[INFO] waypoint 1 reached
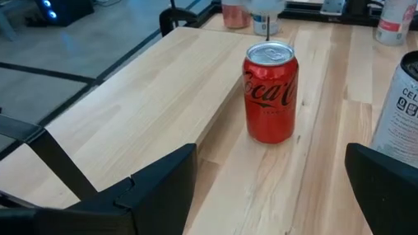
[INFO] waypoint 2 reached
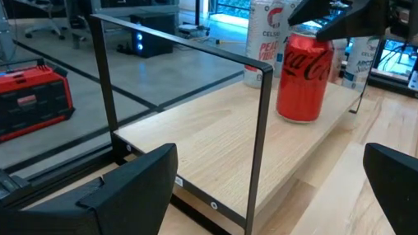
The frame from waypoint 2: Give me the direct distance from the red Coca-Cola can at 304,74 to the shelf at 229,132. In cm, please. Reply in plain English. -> ~12.7 centimetres
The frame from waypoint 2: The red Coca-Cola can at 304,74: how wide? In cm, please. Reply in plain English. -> Probably around 6.5 centimetres.
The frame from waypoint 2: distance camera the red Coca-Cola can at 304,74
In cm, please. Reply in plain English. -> I'd say 35.8 centimetres.
